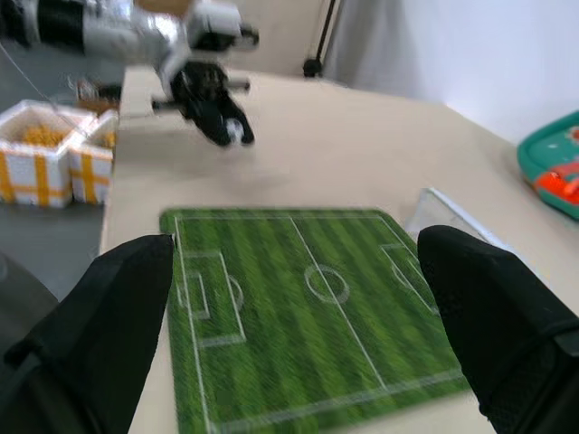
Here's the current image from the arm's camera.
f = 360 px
Estimate depth: point (x=305, y=277).
=> 11.4 inches
Depth check: which is nearer the camera, point (x=30, y=374) or point (x=369, y=313)?
=> Point (x=30, y=374)
Who's closer to the camera, point (x=114, y=46) or point (x=129, y=392)?
=> Point (x=129, y=392)
